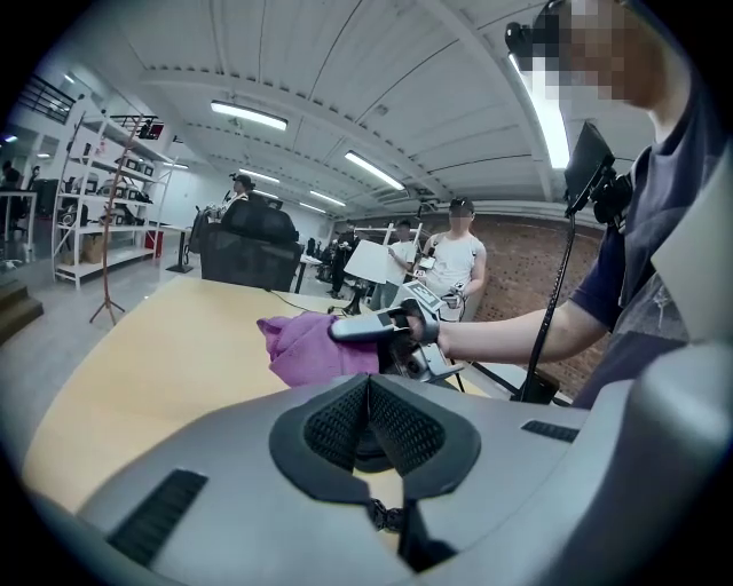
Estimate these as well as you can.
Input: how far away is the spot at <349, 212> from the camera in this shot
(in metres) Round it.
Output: Roughly 5.20 metres
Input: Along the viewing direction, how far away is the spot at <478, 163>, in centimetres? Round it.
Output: Roughly 191 centimetres
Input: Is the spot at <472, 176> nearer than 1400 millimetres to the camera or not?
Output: No
